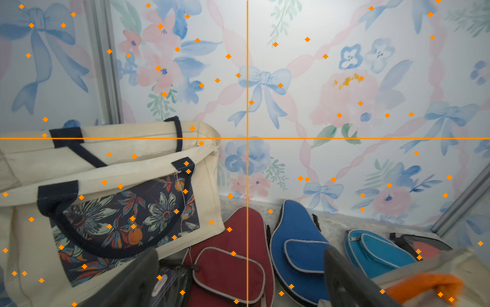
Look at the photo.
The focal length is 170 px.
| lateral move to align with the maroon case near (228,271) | 3 cm to the left. |
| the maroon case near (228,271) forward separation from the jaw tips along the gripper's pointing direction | 15 cm. |
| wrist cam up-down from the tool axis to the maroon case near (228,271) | 26 cm down. |
